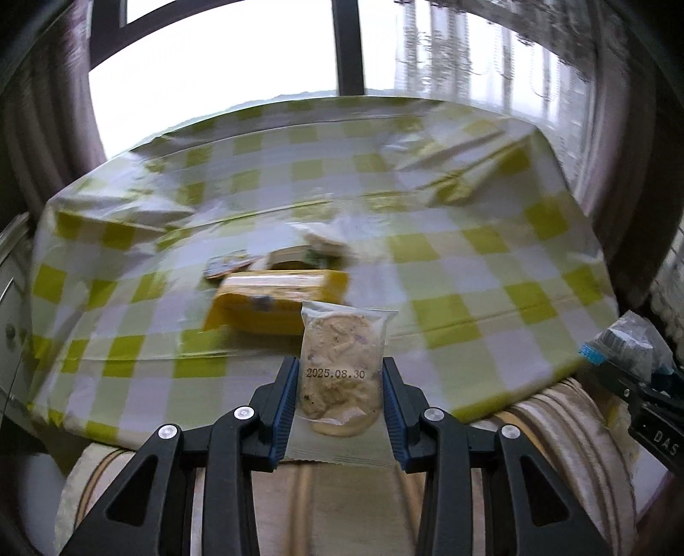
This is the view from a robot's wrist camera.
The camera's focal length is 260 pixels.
The additional distance from the camera to the checked tablecloth at (449, 240), beyond the small dark packet at (227, 267), is 0.06 m.
Relative to the camera, the green packet at (295, 257) sits at a depth of 0.27 m.
Between the white packet at (321, 238) and the yellow snack pack at (274, 300), the one lying at greater depth is the white packet.
